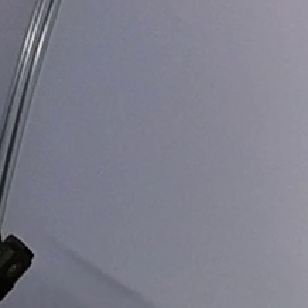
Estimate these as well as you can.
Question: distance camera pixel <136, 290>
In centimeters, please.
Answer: 56.9 cm

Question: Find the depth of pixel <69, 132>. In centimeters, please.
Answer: 70.2 cm

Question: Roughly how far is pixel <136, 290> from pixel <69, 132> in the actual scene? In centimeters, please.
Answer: 25.8 cm

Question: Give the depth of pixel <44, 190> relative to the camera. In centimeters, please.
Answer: 73.0 cm

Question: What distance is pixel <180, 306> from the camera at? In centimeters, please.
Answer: 52.0 cm

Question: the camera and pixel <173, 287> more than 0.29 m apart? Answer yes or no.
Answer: yes

